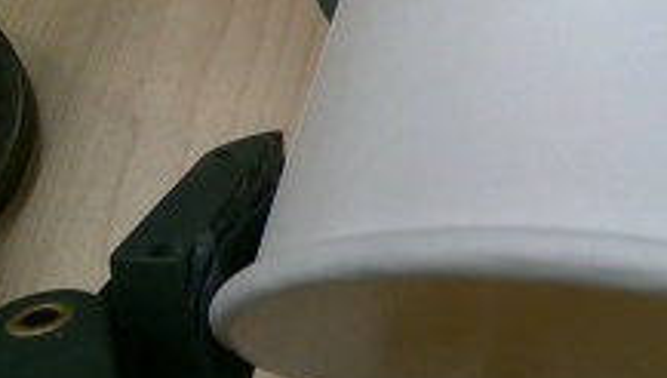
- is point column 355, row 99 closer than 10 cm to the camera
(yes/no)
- yes
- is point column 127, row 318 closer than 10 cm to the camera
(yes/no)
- yes
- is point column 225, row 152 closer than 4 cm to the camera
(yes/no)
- no
